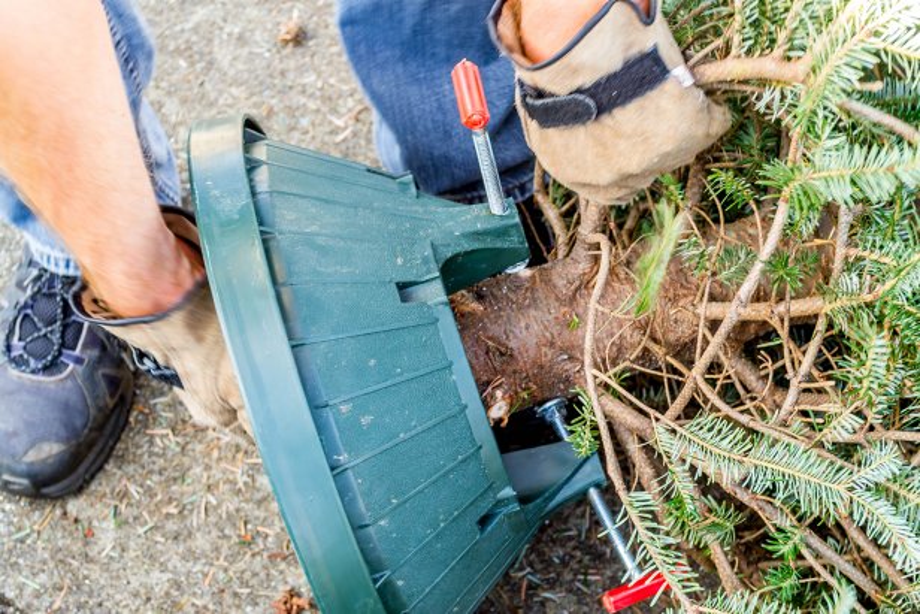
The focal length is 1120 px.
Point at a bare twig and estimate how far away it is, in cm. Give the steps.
Pixel: (737, 301)
Opposite edges: (674, 417), (796, 136)
Size in the image = sqrt((796 - 674)**2 + (417 - 136)**2) = 306 px
Physical size ~ 18.1 cm
Distance = focal length * physical size / size in the image = 1120 * 18.1 / 306 = 66.2 cm
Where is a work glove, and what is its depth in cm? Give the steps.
Pixel: (179, 342)
Opposite edges: (165, 208), (248, 432)
Size in the image = sqrt((248 - 165)**2 + (432 - 208)**2) = 239 px
Physical size ~ 15.5 cm
Distance = focal length * physical size / size in the image = 1120 * 15.5 / 239 = 72.6 cm
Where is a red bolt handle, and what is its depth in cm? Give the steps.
Pixel: (469, 94)
Opposite edges: (462, 60), (477, 129)
Size in the image = sqrt((477 - 462)**2 + (129 - 60)**2) = 71 px
Physical size ~ 4.2 cm
Distance = focal length * physical size / size in the image = 1120 * 4.2 / 71 = 66.3 cm
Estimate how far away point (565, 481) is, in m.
0.755
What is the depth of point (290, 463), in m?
0.603
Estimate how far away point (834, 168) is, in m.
0.561
